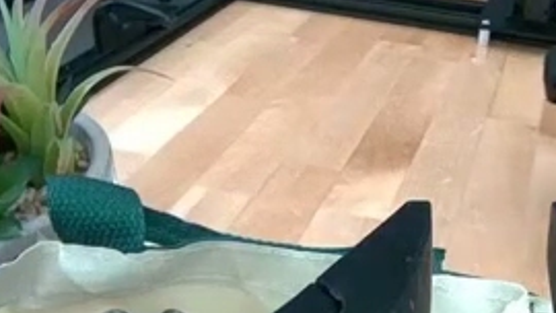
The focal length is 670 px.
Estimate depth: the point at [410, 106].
About 60.6 centimetres

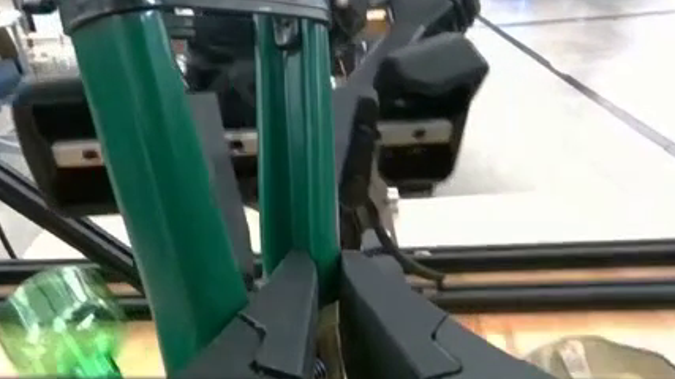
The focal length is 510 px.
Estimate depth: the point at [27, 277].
About 47.6 centimetres

